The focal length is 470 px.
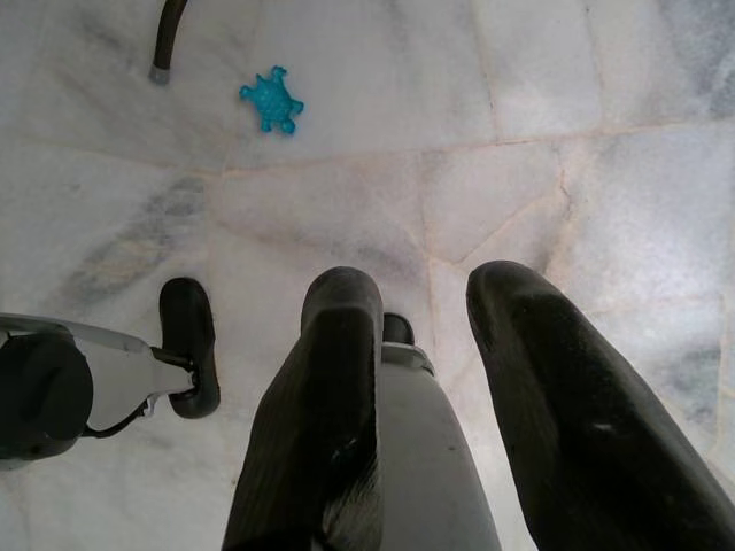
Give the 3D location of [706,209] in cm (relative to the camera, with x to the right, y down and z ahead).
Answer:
(44.1, -8.1, 59.9)

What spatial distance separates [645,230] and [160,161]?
0.658 m

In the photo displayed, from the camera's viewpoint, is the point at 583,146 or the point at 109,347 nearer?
the point at 109,347

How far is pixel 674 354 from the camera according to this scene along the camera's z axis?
605mm

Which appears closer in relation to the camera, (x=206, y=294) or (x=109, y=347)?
(x=109, y=347)

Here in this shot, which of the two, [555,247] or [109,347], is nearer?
[109,347]

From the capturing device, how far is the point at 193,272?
2.082 ft

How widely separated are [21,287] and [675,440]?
0.798 meters

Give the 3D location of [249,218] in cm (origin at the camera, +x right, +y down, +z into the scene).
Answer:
(-16.0, -7.2, 62.6)

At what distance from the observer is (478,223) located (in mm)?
611

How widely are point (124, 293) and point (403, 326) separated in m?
0.391

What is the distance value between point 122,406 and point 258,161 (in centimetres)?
35.3

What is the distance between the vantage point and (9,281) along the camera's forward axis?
654mm

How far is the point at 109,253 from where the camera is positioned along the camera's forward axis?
2.107 ft

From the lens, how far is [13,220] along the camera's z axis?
65.2cm

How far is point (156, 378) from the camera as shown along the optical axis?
1.594 ft

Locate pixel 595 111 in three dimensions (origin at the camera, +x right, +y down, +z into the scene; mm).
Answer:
(298, -210, 603)

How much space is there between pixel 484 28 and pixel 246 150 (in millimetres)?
355

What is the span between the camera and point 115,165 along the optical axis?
2.091 feet

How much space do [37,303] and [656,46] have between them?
0.912 metres

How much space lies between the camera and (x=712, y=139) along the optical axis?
0.598 meters
